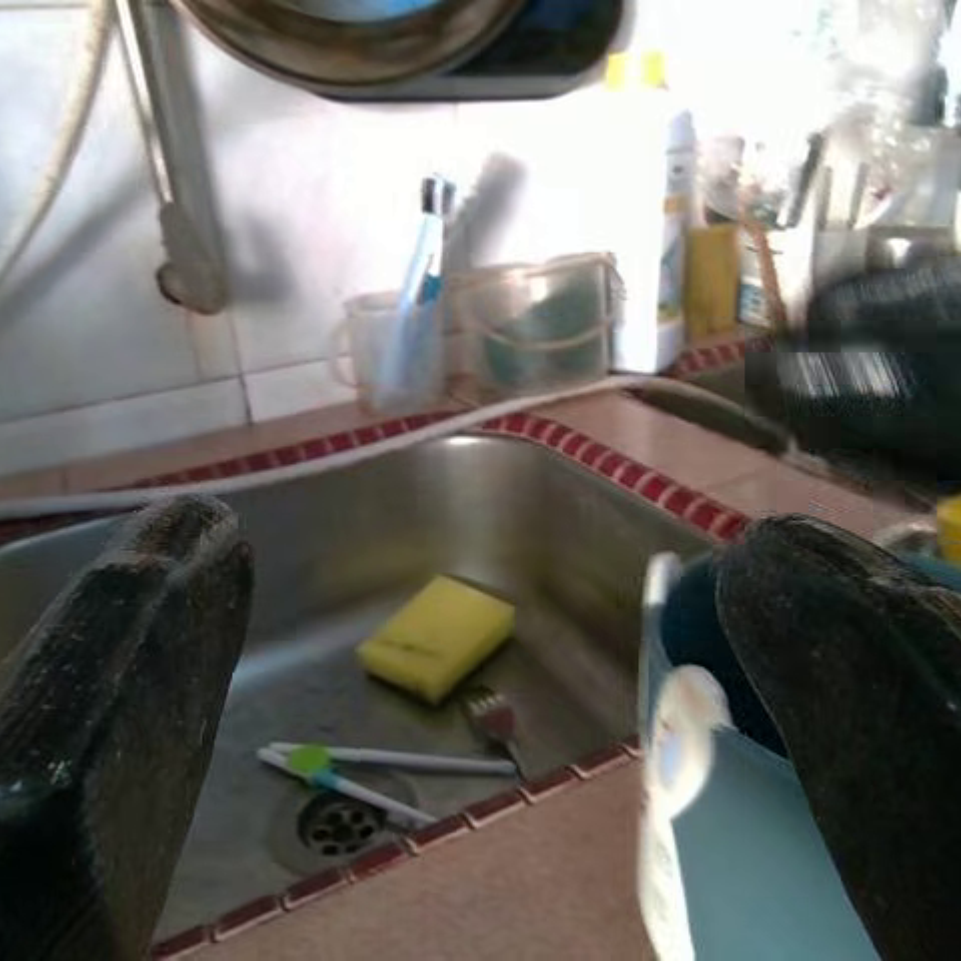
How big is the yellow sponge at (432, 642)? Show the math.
Physical size ≈ 9.2 cm
Edges: (391, 681), (484, 595)
Size in pixels = √((484 - 391)² + (681 - 595)²) = 127 px
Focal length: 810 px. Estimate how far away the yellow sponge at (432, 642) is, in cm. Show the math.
Distance from the camera = focal length · physical size / size in pixels = 810 · 9.2 / 127 = 58.7 cm
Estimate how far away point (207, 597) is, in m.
0.084
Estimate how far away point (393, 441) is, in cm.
54.9
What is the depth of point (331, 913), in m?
0.220
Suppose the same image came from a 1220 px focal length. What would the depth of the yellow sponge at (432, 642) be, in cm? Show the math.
Distance from the camera = focal length · physical size / size in pixels = 1220 · 9.2 / 127 = 88.4 cm
